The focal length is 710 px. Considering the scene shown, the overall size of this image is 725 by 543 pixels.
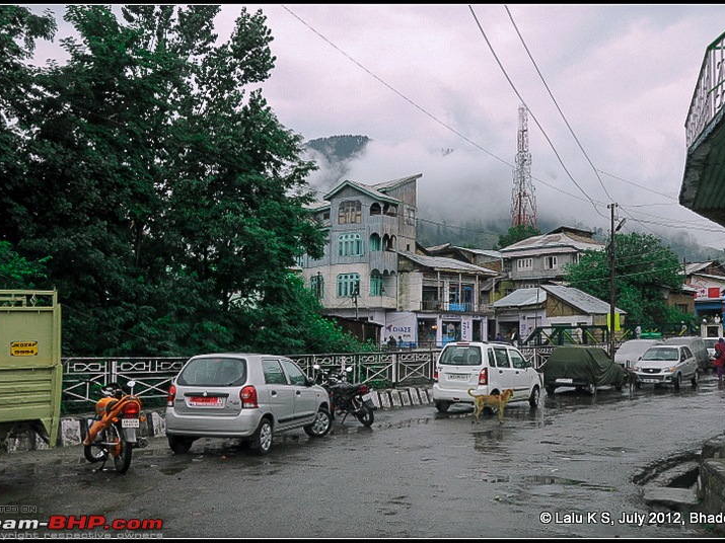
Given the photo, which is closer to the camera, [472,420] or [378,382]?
[472,420]

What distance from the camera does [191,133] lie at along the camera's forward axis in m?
20.8

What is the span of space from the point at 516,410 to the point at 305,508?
12.9m

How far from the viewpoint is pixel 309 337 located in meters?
22.5

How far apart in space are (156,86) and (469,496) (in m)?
15.6

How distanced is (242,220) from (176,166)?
265 cm

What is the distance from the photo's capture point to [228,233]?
20.0 metres

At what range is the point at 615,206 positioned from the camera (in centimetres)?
3960

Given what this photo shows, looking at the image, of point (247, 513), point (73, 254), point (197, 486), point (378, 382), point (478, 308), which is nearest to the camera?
point (247, 513)

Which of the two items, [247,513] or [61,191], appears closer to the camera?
[247,513]

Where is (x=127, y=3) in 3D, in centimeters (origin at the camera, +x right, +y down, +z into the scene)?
(-752, -858, 2278)

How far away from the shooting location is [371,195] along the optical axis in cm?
5553

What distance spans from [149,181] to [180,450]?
10018 mm

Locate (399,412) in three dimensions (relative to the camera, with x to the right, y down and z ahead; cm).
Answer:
(99, 382, 1908)

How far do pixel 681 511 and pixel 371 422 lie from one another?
338 inches

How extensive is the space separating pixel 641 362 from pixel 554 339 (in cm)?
1230

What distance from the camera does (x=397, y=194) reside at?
60.4 m

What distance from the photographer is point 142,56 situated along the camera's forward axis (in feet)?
64.2

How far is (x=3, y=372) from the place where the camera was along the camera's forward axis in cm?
875

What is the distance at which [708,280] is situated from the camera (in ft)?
257

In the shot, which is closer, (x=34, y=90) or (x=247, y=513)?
(x=247, y=513)

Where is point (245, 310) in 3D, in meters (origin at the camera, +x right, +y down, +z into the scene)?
(-3.44, 1.15, 20.96)

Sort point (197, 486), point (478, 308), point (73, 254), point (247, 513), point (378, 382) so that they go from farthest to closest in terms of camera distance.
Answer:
point (478, 308) > point (378, 382) > point (73, 254) > point (197, 486) > point (247, 513)
